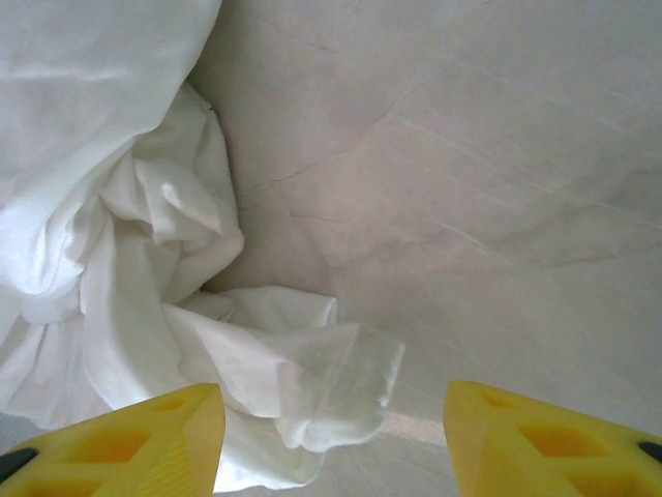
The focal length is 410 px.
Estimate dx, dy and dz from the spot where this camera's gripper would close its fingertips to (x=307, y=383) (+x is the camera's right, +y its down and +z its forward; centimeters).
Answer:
(-0.7, 0.7, 3.6)

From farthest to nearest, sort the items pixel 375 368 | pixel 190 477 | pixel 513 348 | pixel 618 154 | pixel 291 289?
pixel 291 289 → pixel 375 368 → pixel 513 348 → pixel 618 154 → pixel 190 477

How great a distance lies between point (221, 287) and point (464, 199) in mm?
127

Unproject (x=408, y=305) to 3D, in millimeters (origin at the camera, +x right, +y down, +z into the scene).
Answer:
(29, 20, 142)

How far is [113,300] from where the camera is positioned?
0.15 m

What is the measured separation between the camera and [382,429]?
0.16 m

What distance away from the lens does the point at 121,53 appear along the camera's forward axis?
5.33 inches

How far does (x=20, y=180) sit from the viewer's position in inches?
5.12

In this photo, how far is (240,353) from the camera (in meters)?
0.14

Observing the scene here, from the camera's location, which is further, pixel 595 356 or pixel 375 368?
pixel 375 368

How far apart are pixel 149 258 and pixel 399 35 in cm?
12.3

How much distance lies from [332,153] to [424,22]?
0.05 m

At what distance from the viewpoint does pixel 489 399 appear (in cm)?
8.0

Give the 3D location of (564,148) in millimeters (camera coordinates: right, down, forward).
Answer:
(63, -27, 107)

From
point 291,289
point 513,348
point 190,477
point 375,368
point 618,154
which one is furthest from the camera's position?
point 291,289

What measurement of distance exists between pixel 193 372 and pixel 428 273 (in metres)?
0.09

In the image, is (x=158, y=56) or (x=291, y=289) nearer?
(x=158, y=56)

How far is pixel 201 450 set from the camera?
80 millimetres

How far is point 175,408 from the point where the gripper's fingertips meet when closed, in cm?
3.4

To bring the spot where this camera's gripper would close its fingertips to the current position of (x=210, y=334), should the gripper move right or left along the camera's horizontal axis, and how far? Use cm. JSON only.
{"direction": "left", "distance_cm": 4.3}

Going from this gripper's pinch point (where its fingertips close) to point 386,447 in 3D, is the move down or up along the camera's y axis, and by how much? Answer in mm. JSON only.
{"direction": "down", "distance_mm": 42}

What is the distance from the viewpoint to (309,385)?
0.13 meters

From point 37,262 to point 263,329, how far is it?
89 millimetres

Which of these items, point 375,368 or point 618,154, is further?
point 375,368

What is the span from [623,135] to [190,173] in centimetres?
14.3

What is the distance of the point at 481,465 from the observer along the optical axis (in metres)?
0.07

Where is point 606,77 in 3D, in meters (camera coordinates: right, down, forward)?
(0.069, -0.042, 0.099)
